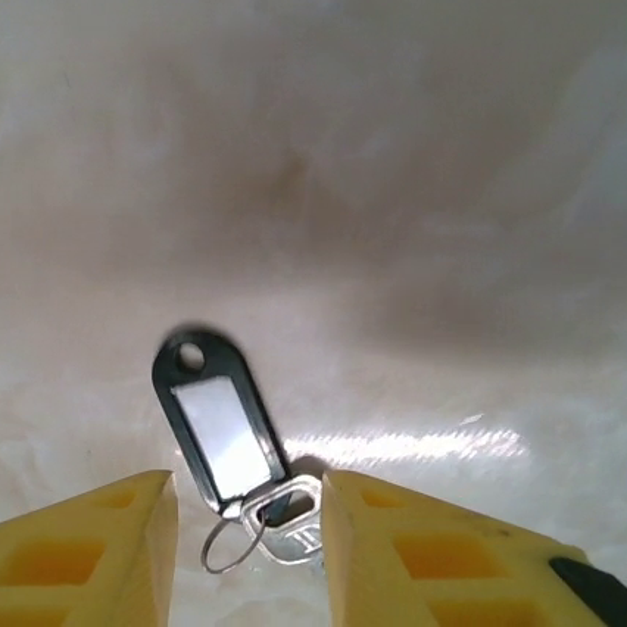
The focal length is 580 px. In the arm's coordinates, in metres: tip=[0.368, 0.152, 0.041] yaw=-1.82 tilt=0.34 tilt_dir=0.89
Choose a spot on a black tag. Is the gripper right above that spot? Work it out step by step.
Black tag: at (225, 430)
Going straight down, the gripper lands at: (296, 399)
Offset right in the picture ~ -0.016 m
Offset up in the picture ~ -0.010 m
Picture right, in the arm's axes = (cos(yaw), sin(yaw)) = (cos(-1.82), sin(-1.82)) = (-0.247, -0.969)
Picture up, in the arm's axes = (-sin(yaw), cos(yaw)) = (0.969, -0.247)
Move = offset right * picture right + offset up * picture up = -0.016 * (-0.247, -0.969) + (-0.010) * (0.969, -0.247) = (-0.006, 0.018) m
Target = tip + move = (0.368, 0.152) + (-0.006, 0.018) = (0.362, 0.170) m
Length of the move = sqrt((-0.006)**2 + 0.018**2) = 0.019 m
Lined up (within 0.02 m)? 0.019 < 0.02, so yes
